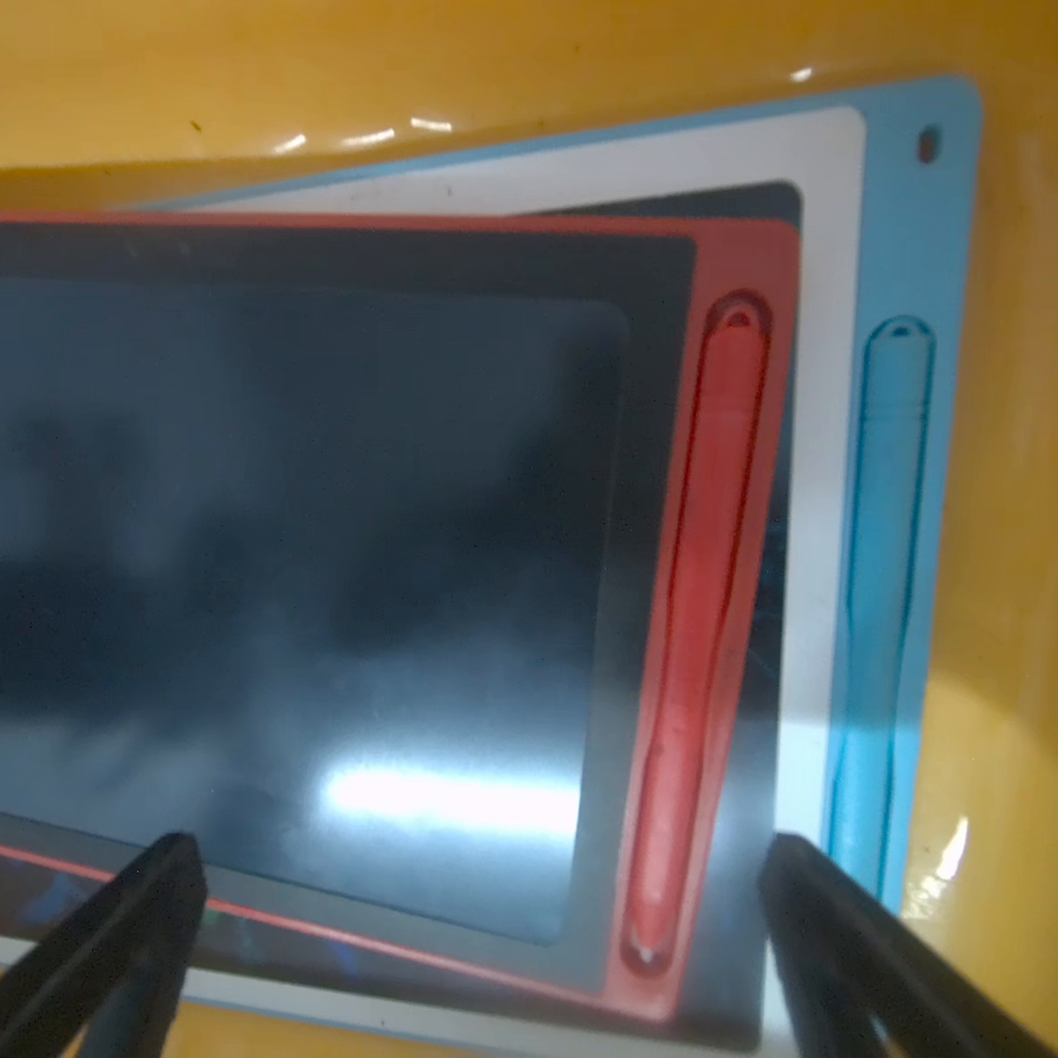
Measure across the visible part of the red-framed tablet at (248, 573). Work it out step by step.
Actual span ≈ 13.5 cm
Edges: (243, 914), (255, 217)
Span in pixels = √((255 - 243)² + (914 - 217)²) = 697 px
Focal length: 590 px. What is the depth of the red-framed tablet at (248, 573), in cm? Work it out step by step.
Depth = focal length · actual span / span in pixels = 590 · 13.5 / 697 = 11.4 cm
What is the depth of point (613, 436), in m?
0.101
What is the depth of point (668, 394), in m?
0.098
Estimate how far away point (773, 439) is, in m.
0.098
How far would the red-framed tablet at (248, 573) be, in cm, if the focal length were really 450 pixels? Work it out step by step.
Depth = focal length · actual span / span in pixels = 450 · 13.5 / 697 = 8.7 cm
